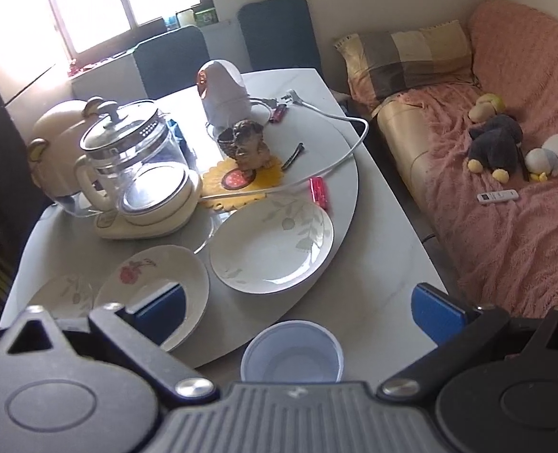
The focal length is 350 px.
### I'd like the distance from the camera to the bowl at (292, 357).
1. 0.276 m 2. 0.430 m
2.

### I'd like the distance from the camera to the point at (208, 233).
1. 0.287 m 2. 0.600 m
2.

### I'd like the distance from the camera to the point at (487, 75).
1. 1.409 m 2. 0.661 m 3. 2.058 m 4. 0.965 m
1.

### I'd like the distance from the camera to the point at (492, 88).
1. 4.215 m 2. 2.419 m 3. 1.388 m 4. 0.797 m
3.

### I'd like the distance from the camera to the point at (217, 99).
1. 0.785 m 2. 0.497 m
1.

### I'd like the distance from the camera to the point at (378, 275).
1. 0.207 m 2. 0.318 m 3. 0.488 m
3.

